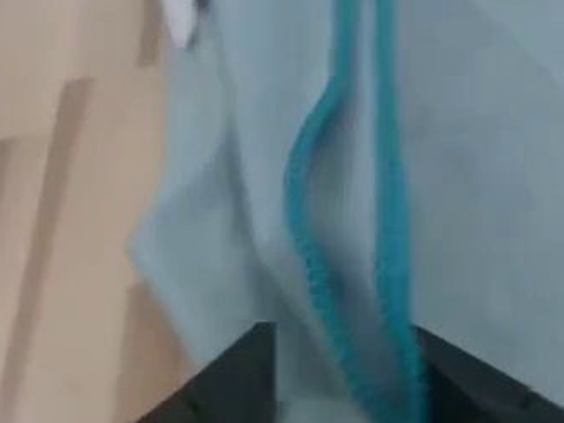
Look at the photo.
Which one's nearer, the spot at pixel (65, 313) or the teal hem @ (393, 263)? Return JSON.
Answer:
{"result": "teal hem @ (393, 263)"}
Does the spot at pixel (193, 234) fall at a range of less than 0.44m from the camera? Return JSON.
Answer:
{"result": true}
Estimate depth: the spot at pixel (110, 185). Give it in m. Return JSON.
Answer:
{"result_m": 0.209}
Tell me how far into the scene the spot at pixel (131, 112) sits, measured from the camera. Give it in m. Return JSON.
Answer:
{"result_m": 0.225}
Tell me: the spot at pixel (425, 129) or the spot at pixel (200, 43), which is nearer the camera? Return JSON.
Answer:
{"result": "spot at pixel (425, 129)"}
